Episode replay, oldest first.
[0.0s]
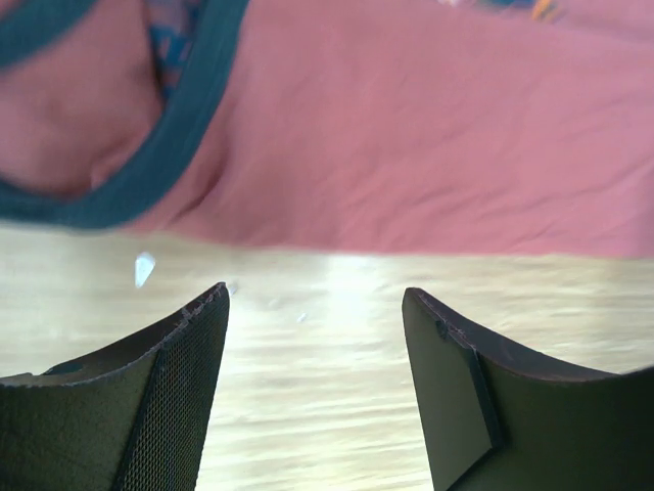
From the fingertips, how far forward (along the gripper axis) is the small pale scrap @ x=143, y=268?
4.2 centimetres
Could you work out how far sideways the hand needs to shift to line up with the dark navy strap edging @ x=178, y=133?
6.6 centimetres to the left
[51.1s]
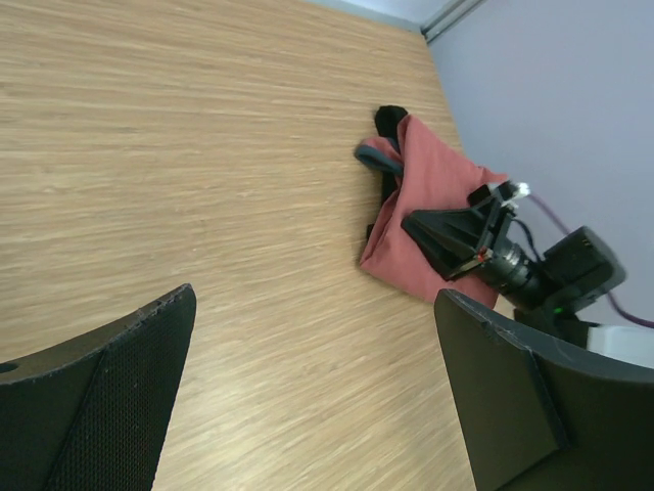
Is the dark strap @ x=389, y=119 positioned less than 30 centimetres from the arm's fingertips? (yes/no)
No
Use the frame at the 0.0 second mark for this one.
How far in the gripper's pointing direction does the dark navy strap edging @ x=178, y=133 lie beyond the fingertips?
8.2 centimetres
